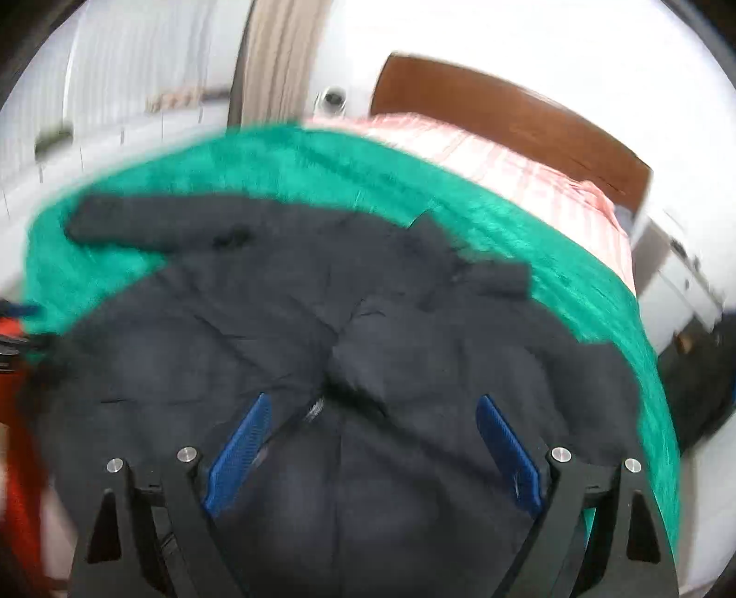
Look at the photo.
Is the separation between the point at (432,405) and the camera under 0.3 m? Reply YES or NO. YES
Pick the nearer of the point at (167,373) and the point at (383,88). That would be the point at (167,373).
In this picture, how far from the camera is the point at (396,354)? It's 0.196 m away.
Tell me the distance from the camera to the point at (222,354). I'd say 0.169 m.
